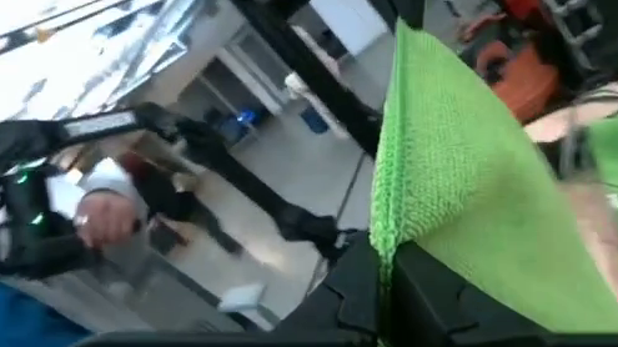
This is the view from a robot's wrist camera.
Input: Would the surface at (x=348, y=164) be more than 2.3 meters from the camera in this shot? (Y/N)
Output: Y
